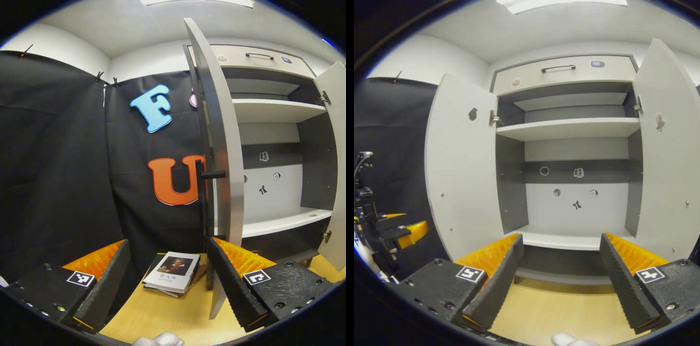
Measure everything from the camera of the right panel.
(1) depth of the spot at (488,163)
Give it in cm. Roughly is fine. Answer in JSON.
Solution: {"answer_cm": 50}
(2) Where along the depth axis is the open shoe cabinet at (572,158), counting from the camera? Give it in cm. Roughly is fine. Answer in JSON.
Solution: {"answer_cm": 73}
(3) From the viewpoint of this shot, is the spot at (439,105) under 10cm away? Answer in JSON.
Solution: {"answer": false}
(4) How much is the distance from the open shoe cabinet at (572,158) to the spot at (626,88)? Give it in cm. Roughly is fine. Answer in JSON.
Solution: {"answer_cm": 45}
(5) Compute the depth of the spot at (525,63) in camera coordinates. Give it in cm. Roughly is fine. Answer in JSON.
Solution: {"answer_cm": 46}
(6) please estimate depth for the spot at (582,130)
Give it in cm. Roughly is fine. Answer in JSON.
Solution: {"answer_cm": 50}
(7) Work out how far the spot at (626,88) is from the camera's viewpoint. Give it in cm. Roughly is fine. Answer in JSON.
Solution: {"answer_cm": 36}
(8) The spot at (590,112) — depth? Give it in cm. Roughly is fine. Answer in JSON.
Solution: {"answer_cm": 63}
